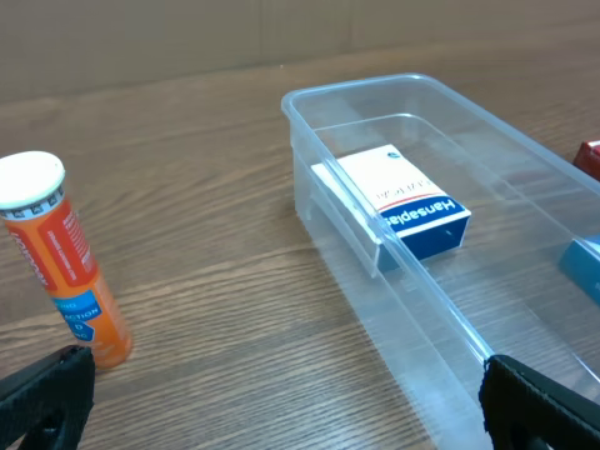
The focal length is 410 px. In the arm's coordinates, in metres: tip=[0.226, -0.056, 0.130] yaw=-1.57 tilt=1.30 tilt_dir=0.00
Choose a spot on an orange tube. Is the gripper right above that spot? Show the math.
Orange tube: pixel (16, 186)
Going straight down, the gripper lands: below the picture
Gap right in the picture ≈ -0.107 m
Gap up in the picture ≈ 0.082 m
Picture right, in the arm's axes = (cos(yaw), sin(yaw)) = (cos(-1.57), sin(-1.57)) = (0.001, -1.000)
Picture up, in the arm's axes = (-sin(yaw), cos(yaw)) = (1.000, 0.001)
Move = gap right * picture right + gap up * picture up = -0.107 * (0.001, -1.000) + 0.082 * (1.000, 0.001) = (0.082, 0.107) m
Goal = tip + move = (0.226, -0.056) + (0.082, 0.107) = (0.308, 0.051) m
Distance to move = sqrt(0.082^2 + 0.107^2) = 0.135 m
Lined up (within 0.02 m)? 0.135 >= 0.02, so no
